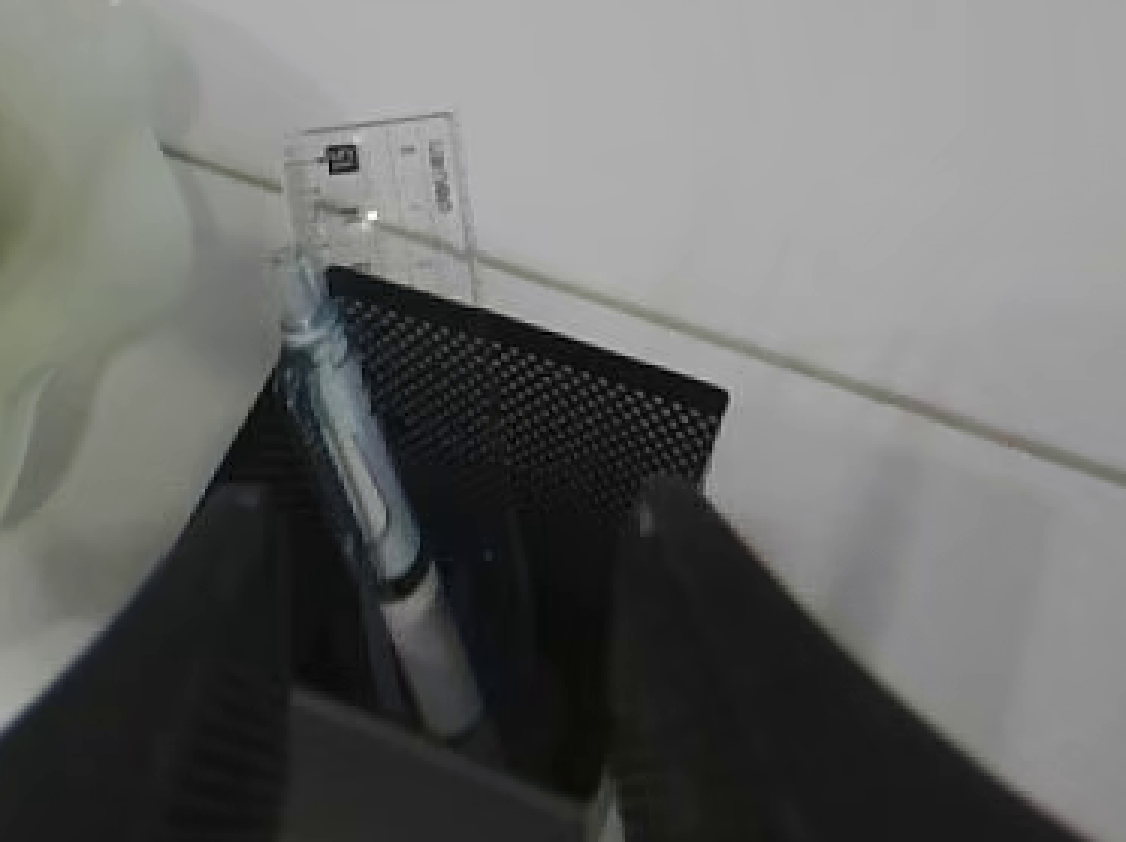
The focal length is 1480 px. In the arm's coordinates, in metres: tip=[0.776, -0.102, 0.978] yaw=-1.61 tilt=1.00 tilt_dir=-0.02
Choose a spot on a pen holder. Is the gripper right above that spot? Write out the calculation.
Pen holder: pixel (529, 436)
Spot straight below the gripper: (449, 829)
Offset right in the picture ≈ 0.015 m
Offset up in the picture ≈ 0.068 m
Picture right, in the arm's axes = (cos(yaw), sin(yaw)) = (cos(-1.61), sin(-1.61)) = (-0.039, -0.999)
Picture up, in the arm's axes = (-sin(yaw), cos(yaw)) = (0.999, -0.039)
Move = offset right × picture right + offset up × picture up = 0.015 × (-0.039, -0.999) + 0.068 × (0.999, -0.039) = (0.067, -0.018) m
Goal = tip + move = (0.776, -0.102) + (0.067, -0.018) = (0.843, -0.120) m
Length of the move = √(0.067² + (-0.018)²) = 0.069 m
Lined up (within 0.02 m)? 0.069 ≥ 0.02, so no
